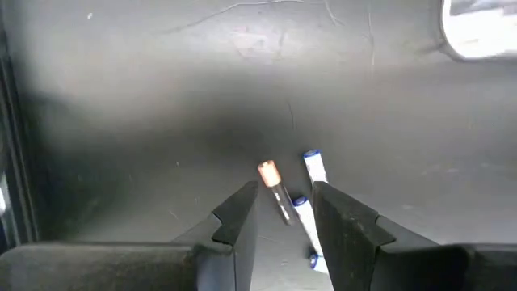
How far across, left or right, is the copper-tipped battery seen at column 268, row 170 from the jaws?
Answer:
Should be 6 millimeters left.
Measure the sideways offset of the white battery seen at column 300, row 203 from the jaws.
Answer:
Around 16 millimeters right.
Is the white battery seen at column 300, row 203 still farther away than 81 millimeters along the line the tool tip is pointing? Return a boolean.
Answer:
False
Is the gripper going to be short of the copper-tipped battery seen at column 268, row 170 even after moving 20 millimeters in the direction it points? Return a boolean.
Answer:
True
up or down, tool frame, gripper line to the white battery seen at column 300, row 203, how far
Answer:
It's 36 millimeters down.
